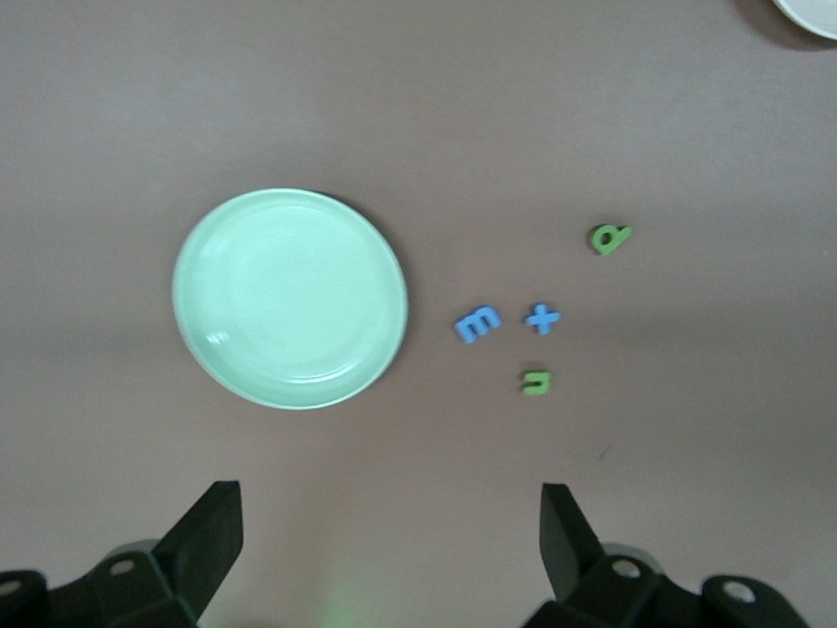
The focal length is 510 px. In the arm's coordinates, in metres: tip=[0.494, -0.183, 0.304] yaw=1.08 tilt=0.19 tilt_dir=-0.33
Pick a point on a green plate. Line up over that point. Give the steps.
Green plate: pixel (289, 293)
Where the gripper would land: (400, 304)
Gap right in the picture: about -0.099 m
Gap up in the picture: about 0.006 m
Picture right, in the arm's axes = (cos(yaw), sin(yaw)) = (cos(1.08), sin(1.08)) = (0.471, 0.882)
Picture up, in the arm's axes = (-sin(yaw), cos(yaw)) = (-0.882, 0.471)
Move = gap right * picture right + gap up * picture up = -0.099 * (0.471, 0.882) + 0.006 * (-0.882, 0.471) = (-0.052, -0.084) m
Goal = tip + move = (0.494, -0.183) + (-0.052, -0.084) = (0.442, -0.267) m
Distance to move = sqrt((-0.052)^2 + (-0.084)^2) = 0.099 m
Lined up before the move (within 0.02 m)? 0.099 >= 0.02, so no
